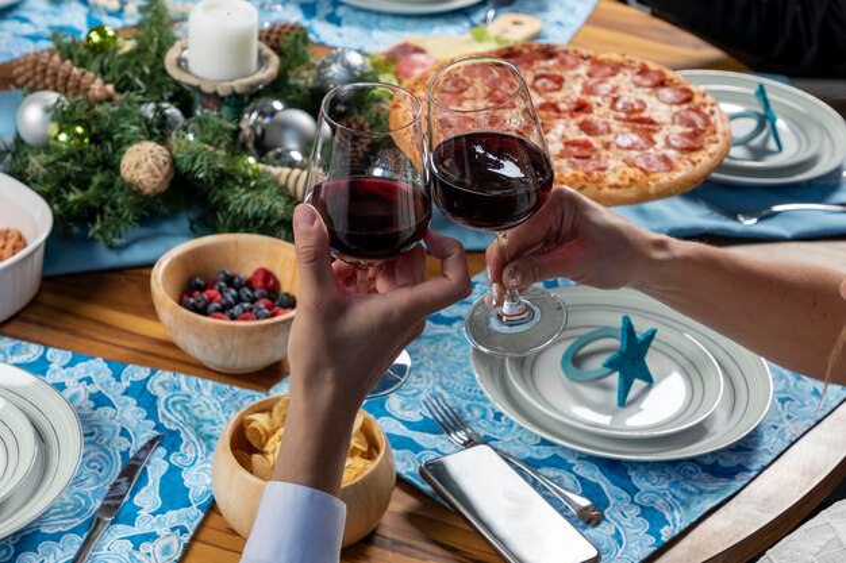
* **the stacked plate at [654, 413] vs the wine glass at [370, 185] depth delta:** 0.25 m
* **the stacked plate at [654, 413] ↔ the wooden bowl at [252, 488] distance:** 0.38 m
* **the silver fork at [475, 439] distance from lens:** 1.49 m
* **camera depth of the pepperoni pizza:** 1.96 m
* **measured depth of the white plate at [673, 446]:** 1.49 m
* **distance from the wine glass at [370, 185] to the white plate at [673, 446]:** 0.39 m
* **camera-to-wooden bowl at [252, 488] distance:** 1.34 m
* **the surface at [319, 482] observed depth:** 1.27 m
